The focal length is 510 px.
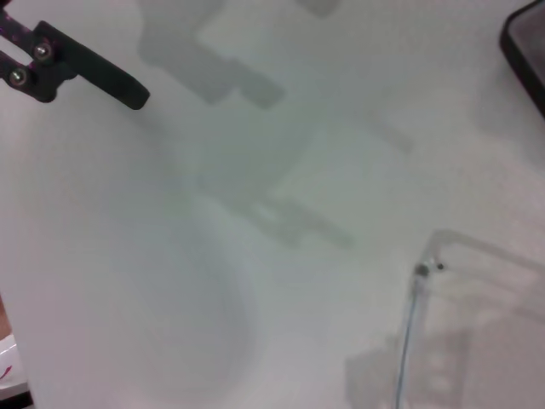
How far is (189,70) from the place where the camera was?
0.27 meters

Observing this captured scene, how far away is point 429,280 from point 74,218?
0.18m

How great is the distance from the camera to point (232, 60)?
0.882ft

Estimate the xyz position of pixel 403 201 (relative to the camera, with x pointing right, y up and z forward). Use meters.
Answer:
(0.059, 0.002, 0.243)

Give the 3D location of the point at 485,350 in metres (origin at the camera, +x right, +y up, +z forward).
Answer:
(0.091, -0.063, 0.228)

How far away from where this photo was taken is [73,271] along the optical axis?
0.883 feet

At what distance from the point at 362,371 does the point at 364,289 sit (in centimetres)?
3.7

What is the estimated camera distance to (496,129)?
0.787ft

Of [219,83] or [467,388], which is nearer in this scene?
[467,388]

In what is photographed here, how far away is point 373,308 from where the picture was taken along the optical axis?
0.784ft

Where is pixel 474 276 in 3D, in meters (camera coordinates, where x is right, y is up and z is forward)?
(0.088, -0.031, 0.233)

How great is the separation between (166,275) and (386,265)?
0.356 feet

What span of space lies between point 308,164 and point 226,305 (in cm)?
8.0

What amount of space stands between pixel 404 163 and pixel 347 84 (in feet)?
0.16

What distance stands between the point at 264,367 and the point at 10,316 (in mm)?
138

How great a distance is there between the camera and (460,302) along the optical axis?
0.763 feet

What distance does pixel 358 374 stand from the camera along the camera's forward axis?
23.6 centimetres

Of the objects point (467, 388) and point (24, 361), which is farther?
point (24, 361)

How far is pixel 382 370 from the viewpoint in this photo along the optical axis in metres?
0.23

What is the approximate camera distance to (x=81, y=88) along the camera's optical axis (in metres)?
0.28
